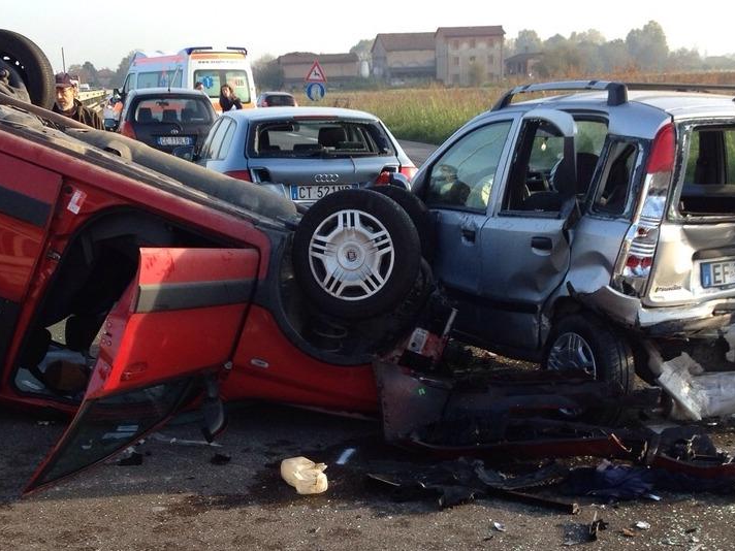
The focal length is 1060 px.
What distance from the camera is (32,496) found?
15.3ft

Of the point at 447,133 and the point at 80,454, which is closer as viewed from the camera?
the point at 80,454

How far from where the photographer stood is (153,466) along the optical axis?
507 cm

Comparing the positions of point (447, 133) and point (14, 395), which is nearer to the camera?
point (14, 395)

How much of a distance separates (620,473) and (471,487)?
0.68m

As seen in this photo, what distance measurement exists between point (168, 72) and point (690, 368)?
67.5ft

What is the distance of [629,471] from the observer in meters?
4.78

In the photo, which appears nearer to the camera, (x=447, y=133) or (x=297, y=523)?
(x=297, y=523)

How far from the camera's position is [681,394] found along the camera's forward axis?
205 inches

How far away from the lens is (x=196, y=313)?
16.5 ft

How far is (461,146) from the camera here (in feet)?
22.4

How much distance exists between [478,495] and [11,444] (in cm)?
242

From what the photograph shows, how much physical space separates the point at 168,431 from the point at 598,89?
3.07 m

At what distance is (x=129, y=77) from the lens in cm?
2676

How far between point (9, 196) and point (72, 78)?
6.74 metres

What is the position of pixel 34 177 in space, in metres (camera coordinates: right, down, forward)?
(-1.65, -0.48, 5.26)

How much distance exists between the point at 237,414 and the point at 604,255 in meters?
2.22

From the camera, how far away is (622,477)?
4738mm

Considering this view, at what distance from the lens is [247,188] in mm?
6261

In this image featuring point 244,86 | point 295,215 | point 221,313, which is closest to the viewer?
point 221,313

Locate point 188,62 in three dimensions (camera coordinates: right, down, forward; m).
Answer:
(-3.94, -4.69, 23.27)

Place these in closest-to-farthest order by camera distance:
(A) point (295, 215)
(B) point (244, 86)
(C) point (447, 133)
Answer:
(A) point (295, 215), (B) point (244, 86), (C) point (447, 133)

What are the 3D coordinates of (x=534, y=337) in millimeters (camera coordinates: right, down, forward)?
(919, 344, 5825)
